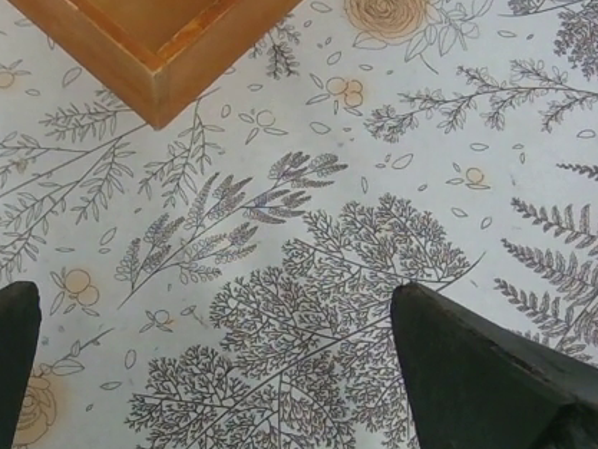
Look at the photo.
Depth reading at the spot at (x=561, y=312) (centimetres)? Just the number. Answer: 27.1
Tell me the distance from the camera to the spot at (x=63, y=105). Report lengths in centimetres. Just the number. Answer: 26.0
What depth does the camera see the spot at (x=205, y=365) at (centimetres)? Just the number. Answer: 23.9
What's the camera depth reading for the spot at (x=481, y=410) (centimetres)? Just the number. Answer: 10.5
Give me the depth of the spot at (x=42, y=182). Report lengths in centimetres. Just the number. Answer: 24.8
